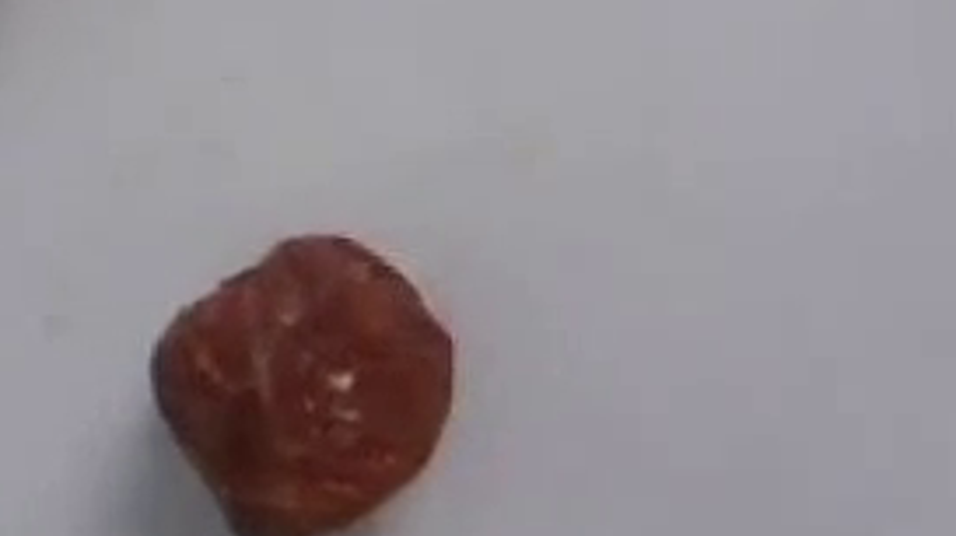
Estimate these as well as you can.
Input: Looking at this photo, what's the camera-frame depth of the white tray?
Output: I'd estimate 16.1 centimetres.
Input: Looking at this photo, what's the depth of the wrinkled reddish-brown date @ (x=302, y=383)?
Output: I'd estimate 14.7 centimetres.
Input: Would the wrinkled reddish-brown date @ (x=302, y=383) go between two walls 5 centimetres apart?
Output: yes
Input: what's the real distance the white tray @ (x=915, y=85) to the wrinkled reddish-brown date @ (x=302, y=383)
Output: They're about 6.3 centimetres apart.
